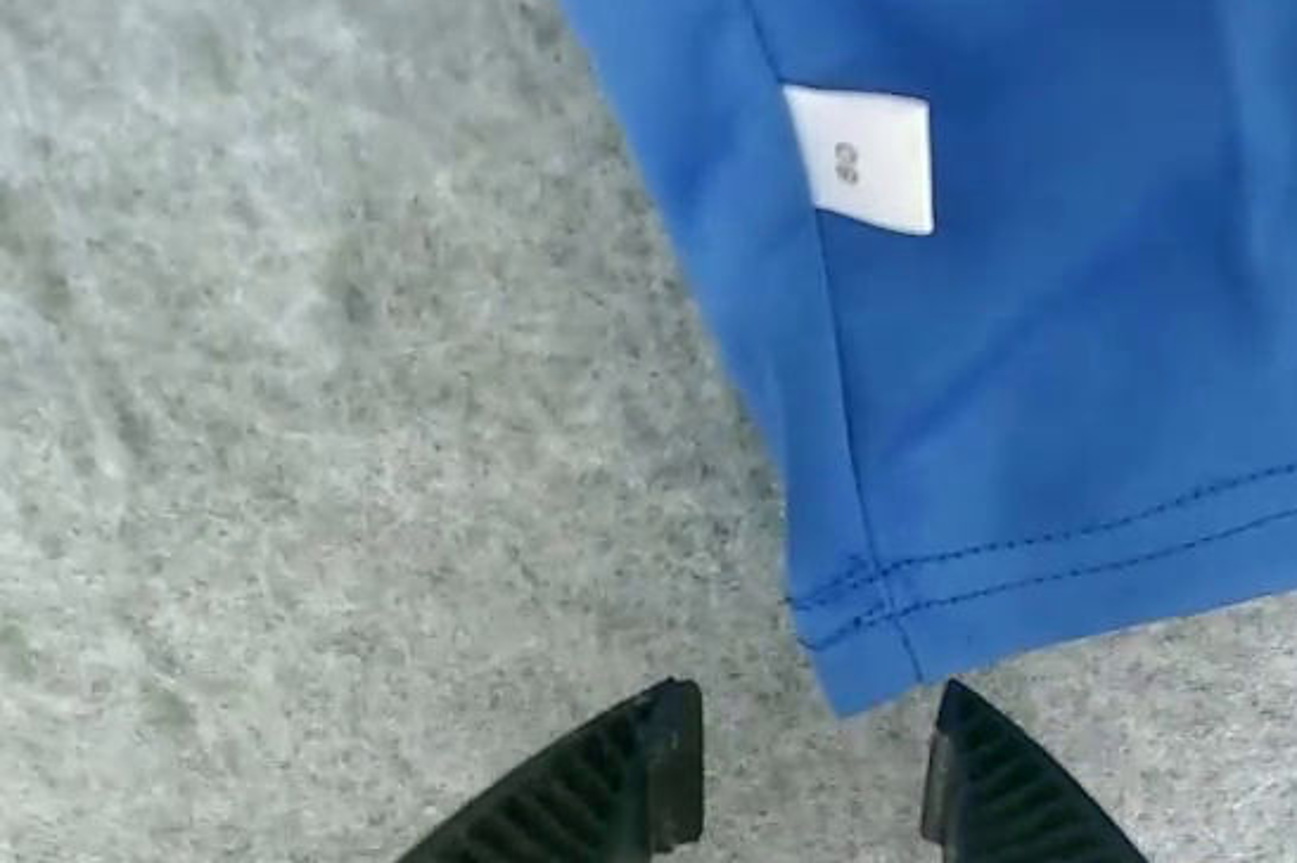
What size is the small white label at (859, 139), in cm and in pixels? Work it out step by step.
Physical size ~ 1.3 cm
Edge pixels: (859, 93), (859, 219)
Apparent size = 219 - 93 = 126 px
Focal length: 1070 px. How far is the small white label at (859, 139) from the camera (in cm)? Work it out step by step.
Depth = focal length * physical size / apparent size = 1070 * 1.3 / 126 = 11.0 cm
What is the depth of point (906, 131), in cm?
10.9
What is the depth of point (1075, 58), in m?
0.114
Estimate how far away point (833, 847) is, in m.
0.205
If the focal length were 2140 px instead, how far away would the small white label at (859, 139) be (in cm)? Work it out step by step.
Depth = focal length * physical size / apparent size = 2140 * 1.3 / 126 = 22.1 cm
